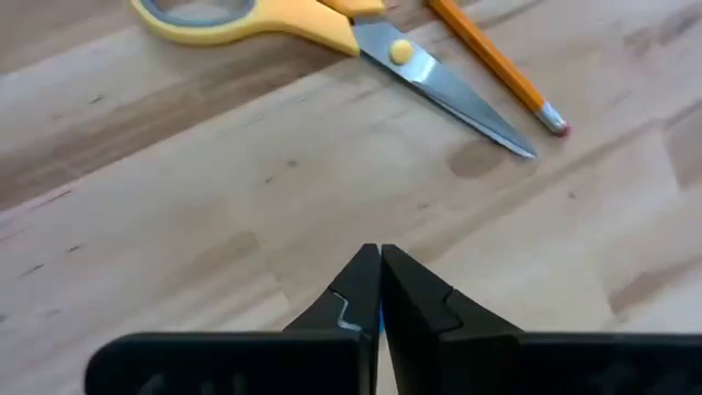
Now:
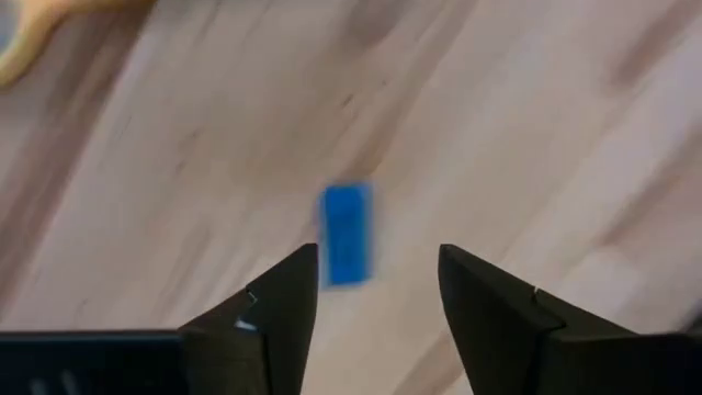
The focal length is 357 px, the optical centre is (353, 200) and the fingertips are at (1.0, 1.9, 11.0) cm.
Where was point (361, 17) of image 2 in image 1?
[464, 156]
